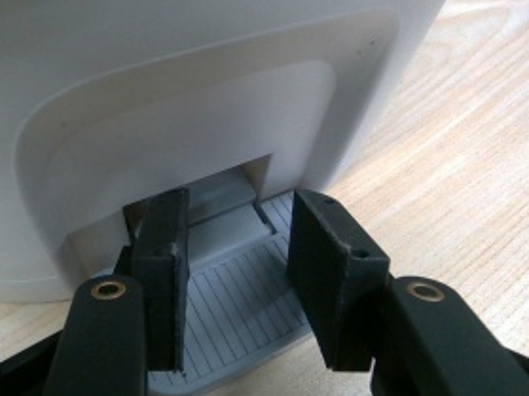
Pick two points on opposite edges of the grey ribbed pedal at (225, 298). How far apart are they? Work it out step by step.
Actual size ~ 2.7 cm
Edge pixels: (196, 270), (278, 351)
Apparent size = sqrt((278 - 196)**2 + (351 - 270)**2) = 115 px
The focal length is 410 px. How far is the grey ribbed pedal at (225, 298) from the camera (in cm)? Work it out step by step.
Distance = focal length * actual size / apparent size = 410 * 2.7 / 115 = 9.6 cm
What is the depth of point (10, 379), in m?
0.060
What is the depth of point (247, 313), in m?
0.094
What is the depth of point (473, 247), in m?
0.129
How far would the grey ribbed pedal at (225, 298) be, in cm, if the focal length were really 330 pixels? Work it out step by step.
Distance = focal length * actual size / apparent size = 330 * 2.7 / 115 = 7.7 cm
